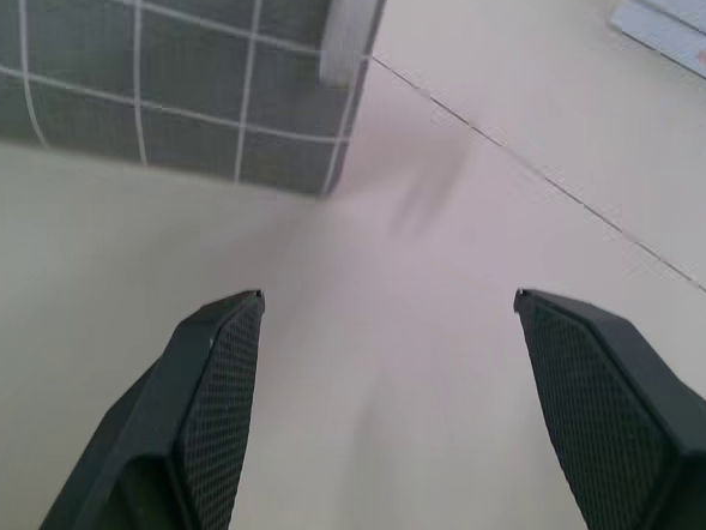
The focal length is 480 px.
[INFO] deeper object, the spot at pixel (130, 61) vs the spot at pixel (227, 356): the spot at pixel (130, 61)
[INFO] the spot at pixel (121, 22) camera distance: 16 cm
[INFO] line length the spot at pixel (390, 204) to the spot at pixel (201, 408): 18 cm
